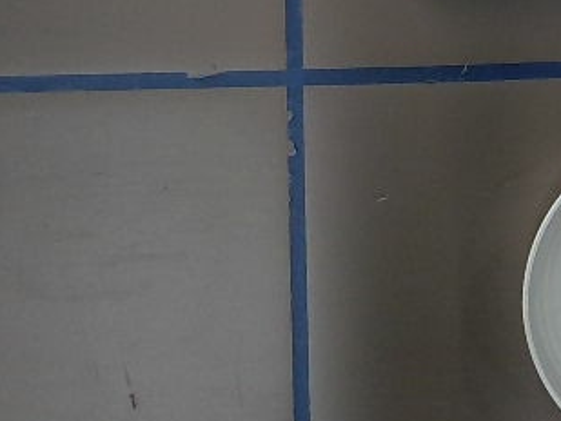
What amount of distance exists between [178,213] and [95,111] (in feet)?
0.257

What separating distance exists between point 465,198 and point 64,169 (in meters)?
0.241

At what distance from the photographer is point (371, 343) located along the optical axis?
51.2cm

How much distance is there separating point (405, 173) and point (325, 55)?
0.278ft

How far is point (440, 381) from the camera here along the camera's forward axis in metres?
0.512

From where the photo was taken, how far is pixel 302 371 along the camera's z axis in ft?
1.696

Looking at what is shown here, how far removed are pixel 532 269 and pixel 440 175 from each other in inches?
3.00

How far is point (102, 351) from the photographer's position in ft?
1.714

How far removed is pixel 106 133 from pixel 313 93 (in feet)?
0.413

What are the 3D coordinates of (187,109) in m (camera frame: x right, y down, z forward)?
(-0.055, -0.060, 0.502)

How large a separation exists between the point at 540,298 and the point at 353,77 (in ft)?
0.554

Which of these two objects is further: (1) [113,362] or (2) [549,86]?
(1) [113,362]

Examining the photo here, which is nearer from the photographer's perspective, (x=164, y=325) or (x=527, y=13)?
(x=527, y=13)

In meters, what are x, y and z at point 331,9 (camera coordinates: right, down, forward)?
(0.030, -0.118, 0.490)

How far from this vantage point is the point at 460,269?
1.651 feet

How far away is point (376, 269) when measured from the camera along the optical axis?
1.662 feet

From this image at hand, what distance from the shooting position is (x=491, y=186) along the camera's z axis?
496mm

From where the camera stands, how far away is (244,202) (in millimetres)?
507

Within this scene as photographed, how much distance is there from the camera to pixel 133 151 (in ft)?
1.663

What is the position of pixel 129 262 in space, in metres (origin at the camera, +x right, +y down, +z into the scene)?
(-0.090, 0.031, 0.515)

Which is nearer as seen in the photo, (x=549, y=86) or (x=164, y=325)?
(x=549, y=86)
